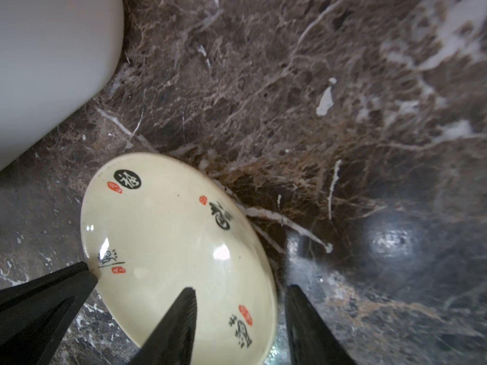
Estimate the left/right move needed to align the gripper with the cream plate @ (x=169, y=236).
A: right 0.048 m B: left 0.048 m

B

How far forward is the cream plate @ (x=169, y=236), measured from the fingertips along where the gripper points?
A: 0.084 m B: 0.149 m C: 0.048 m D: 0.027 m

C

